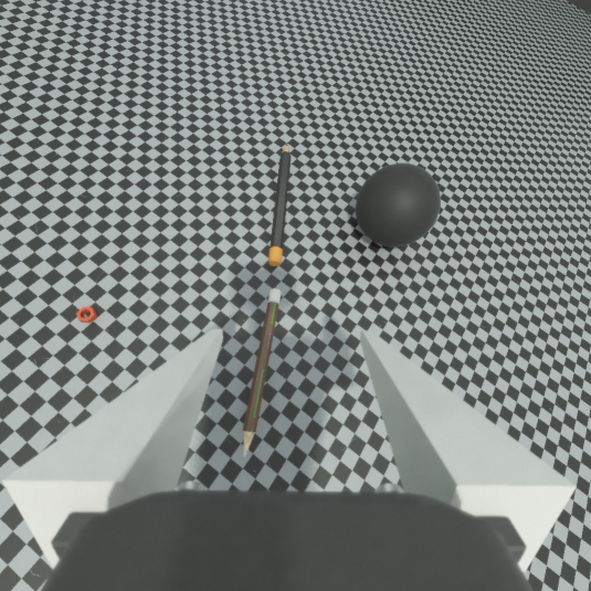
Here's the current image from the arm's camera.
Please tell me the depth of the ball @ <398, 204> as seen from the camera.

21.7 cm.

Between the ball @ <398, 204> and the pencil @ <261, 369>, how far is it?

15.5 cm.

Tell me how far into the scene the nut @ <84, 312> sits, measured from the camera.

19.7 cm.

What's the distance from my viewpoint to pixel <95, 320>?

19.9 cm.

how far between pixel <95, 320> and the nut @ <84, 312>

0.9 cm.

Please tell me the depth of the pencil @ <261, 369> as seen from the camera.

19.9 cm.

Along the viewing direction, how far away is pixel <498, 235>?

30.7 cm.

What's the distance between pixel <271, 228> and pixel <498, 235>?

23.9 cm.

